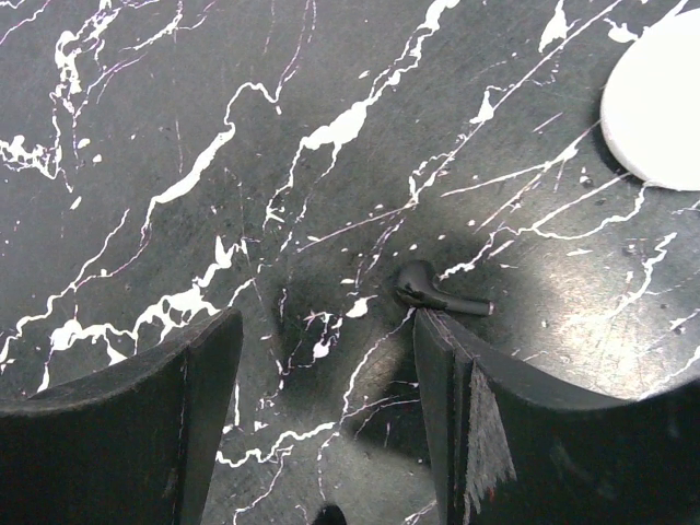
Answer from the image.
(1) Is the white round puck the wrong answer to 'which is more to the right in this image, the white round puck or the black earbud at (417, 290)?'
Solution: no
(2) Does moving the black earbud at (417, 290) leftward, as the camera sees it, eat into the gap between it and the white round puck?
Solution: no
